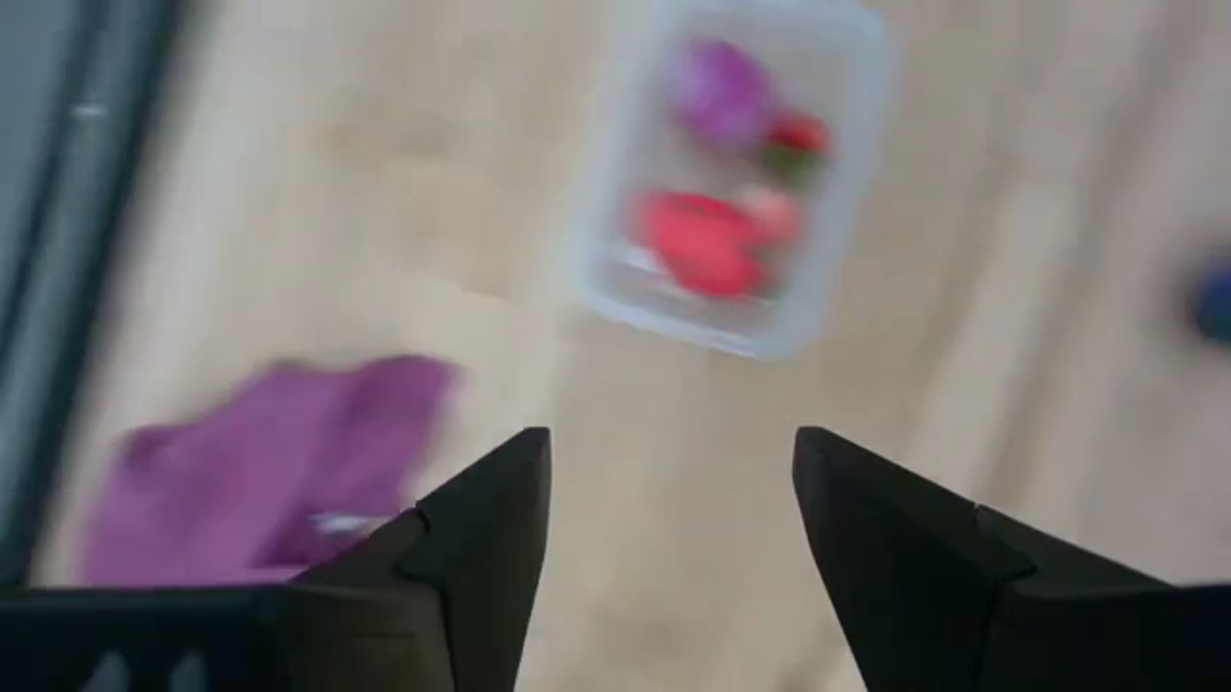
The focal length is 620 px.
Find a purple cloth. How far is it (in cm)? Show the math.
Pixel: (304, 450)
Opposite edges: (106, 484), (417, 463)
Size in pixels = sqrt((417 - 106)**2 + (484 - 463)**2) = 312 px
Physical size ~ 18.2 cm
Depth = focal length * physical size / size in pixels = 620 * 18.2 / 312 = 36.2 cm
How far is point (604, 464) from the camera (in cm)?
36.1
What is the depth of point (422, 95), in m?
0.38
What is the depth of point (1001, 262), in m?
0.33
